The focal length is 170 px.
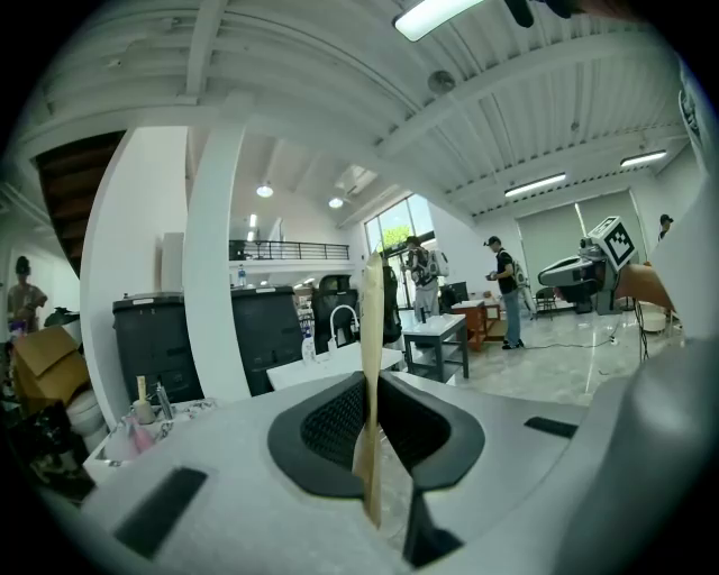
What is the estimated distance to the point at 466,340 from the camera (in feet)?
5.757

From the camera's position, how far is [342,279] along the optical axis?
1.527 meters

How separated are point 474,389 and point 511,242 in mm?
4030

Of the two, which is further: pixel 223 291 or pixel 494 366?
pixel 494 366

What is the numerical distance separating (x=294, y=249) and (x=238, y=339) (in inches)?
247.97

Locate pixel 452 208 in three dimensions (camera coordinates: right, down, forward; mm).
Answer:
(1809, -1665, 3097)

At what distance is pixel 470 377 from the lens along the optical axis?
1721 mm

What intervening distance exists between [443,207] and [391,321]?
2609 millimetres

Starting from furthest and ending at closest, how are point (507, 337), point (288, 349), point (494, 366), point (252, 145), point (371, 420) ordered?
point (252, 145), point (507, 337), point (494, 366), point (288, 349), point (371, 420)

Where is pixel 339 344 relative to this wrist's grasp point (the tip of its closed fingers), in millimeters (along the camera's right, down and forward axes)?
(-244, 481, 1469)

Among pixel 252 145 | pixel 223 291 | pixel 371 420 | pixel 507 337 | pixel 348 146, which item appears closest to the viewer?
pixel 371 420

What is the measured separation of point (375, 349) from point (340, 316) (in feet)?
5.091

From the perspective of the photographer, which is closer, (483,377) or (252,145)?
(483,377)

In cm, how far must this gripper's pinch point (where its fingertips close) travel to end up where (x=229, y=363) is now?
89.7

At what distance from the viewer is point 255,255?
18.927 ft

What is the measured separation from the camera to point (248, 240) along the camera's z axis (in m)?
5.465

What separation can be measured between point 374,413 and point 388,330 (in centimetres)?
173.2

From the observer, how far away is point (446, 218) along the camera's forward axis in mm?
4728

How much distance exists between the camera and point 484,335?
8.503 feet

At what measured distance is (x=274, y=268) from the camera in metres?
5.973

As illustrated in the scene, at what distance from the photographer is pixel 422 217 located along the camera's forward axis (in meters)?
5.341

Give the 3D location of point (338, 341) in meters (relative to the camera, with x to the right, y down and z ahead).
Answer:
(-0.246, 0.511, 1.575)

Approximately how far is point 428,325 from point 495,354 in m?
1.492

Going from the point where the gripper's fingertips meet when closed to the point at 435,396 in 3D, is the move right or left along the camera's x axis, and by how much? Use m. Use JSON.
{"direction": "right", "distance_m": 0.026}

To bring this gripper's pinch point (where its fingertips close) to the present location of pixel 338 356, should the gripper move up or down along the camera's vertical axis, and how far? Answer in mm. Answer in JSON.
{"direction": "down", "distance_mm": 421}

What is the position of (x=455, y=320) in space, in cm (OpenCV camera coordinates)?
(93.4, 32.8, 161.0)
